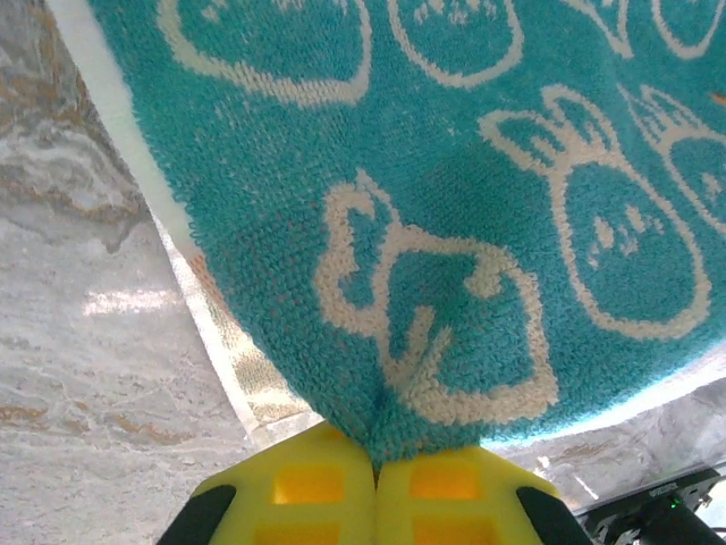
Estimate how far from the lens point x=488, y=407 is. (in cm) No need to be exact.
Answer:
8 cm
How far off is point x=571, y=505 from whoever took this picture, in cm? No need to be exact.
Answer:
38 cm
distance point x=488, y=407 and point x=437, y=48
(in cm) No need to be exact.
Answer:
11 cm
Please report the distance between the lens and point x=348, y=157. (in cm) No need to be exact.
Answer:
12 cm
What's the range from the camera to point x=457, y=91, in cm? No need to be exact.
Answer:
13 cm
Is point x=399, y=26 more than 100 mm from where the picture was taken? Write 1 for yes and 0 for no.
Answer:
1
